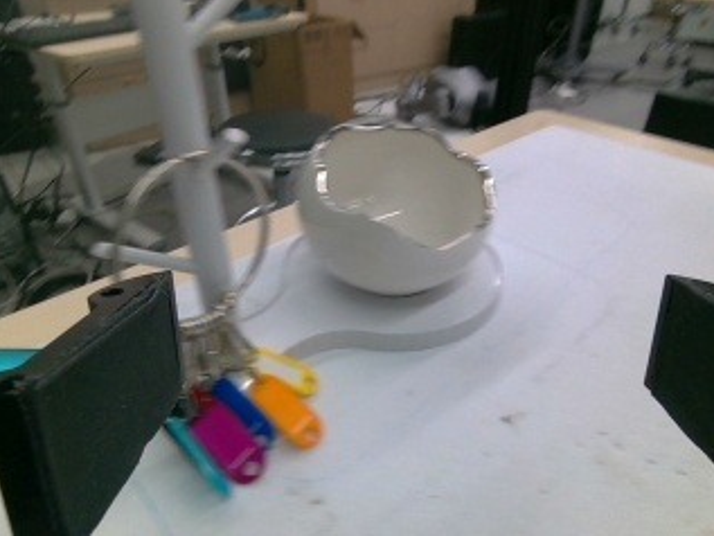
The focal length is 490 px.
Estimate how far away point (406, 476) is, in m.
0.25
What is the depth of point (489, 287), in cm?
35.9
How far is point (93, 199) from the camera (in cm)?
166.3
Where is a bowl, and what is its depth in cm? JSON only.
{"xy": [393, 192], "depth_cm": 38.1}
